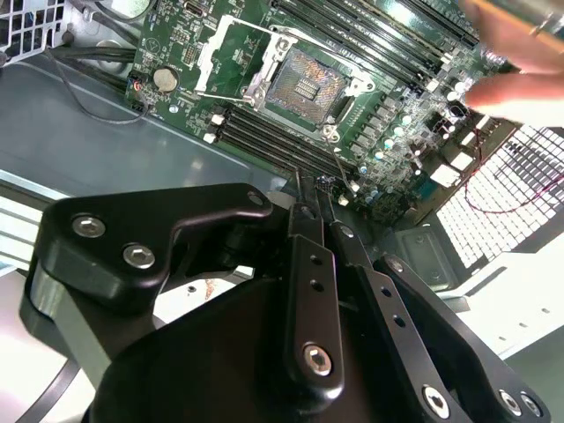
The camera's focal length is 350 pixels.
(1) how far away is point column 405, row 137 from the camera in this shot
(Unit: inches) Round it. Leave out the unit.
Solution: 13
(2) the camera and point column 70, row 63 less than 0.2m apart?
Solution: no
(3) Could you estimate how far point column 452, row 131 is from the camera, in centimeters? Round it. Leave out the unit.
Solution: 32
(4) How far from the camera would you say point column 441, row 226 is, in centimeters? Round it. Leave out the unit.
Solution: 32
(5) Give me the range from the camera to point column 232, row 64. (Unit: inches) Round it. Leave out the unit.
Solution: 12
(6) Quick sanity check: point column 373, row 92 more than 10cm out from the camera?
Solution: yes
